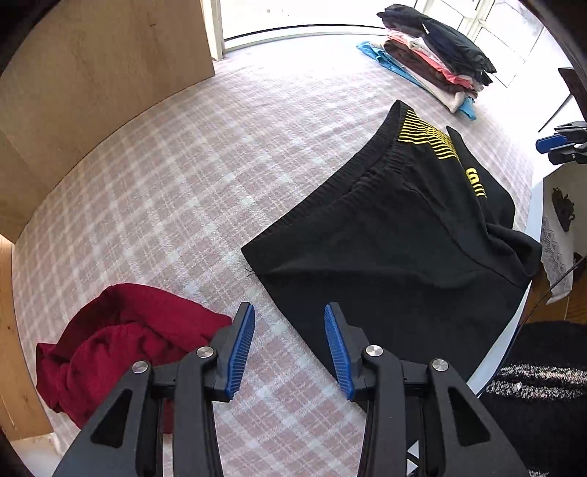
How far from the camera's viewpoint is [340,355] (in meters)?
0.082

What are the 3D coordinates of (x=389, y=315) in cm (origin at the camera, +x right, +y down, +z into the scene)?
(9.2, 6.2, 18.9)

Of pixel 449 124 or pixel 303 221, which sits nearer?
pixel 303 221

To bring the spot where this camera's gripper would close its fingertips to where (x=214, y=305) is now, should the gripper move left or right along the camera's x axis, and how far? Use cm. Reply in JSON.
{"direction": "left", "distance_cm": 6.7}

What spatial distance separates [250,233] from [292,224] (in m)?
0.041

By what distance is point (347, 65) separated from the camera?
1.088ft

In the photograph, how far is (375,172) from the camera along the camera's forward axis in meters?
0.233

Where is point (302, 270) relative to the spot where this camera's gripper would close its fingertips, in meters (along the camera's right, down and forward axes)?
(0.011, -0.016, 0.065)

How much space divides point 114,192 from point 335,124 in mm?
306

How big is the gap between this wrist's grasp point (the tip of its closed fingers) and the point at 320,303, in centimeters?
6.8

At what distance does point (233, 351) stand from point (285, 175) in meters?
0.200

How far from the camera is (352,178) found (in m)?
0.233

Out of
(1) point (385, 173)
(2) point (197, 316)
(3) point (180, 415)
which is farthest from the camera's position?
(1) point (385, 173)

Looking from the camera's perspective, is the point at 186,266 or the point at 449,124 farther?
the point at 449,124

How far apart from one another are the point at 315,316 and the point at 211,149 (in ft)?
0.725

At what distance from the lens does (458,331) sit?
181 millimetres

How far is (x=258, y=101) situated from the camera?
27.6 cm

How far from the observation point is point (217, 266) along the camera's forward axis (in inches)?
7.92

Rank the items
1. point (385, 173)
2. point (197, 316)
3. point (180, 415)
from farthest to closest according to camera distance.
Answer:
point (385, 173), point (197, 316), point (180, 415)

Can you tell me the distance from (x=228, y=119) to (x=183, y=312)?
24.7cm

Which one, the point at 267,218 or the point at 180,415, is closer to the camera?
the point at 180,415

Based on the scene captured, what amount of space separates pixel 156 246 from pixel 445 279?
0.994 feet

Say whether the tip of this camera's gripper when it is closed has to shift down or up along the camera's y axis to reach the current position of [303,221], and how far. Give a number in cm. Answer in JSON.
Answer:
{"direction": "up", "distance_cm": 6.0}

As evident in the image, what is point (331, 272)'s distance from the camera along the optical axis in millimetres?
196

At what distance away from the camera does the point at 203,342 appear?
162 mm

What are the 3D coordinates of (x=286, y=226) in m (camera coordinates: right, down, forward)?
(-0.004, -0.020, 0.209)

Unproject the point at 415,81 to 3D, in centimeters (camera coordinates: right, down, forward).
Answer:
(27.3, -36.4, 33.4)
